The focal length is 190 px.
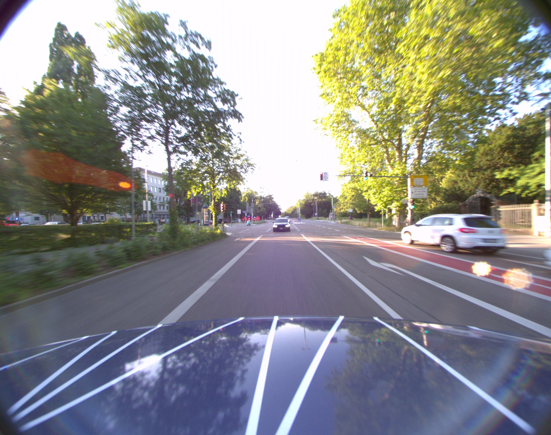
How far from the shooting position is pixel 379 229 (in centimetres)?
2301

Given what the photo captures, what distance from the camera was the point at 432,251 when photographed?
9233 millimetres

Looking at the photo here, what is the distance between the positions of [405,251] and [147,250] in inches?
452

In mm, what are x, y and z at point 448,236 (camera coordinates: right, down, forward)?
(7211, 717, 8138)

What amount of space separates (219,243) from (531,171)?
2177 cm

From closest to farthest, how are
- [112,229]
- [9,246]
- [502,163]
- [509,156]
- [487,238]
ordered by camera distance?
[487,238] < [9,246] < [112,229] < [509,156] < [502,163]

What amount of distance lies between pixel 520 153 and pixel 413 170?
22.8 meters

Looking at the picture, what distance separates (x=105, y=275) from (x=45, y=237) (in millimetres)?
6800

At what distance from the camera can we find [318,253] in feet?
27.6

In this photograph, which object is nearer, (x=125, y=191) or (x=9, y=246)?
(x=9, y=246)

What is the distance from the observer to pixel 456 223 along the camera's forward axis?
315 inches

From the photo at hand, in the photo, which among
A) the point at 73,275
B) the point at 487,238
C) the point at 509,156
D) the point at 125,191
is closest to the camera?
the point at 73,275

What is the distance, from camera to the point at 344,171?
29.1m

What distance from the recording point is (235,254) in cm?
904

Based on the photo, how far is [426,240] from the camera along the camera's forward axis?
30.7ft

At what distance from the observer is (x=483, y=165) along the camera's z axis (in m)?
28.7

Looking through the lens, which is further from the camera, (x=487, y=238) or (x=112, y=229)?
(x=112, y=229)

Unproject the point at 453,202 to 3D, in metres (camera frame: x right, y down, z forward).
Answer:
(29.21, -2.91, 31.94)

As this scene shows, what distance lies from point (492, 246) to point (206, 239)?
558 inches

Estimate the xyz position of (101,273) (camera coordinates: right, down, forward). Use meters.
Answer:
(-5.44, 1.66, 6.03)

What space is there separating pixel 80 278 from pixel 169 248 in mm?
4124

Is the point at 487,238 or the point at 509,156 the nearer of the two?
the point at 487,238

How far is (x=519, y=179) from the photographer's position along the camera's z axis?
1479 centimetres
